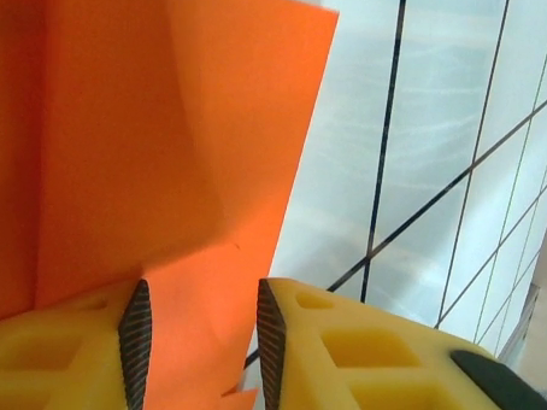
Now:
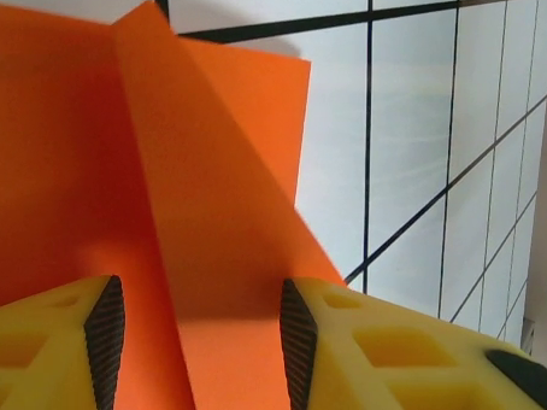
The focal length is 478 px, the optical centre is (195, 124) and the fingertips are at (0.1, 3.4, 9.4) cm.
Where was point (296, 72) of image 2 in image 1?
[321, 25]
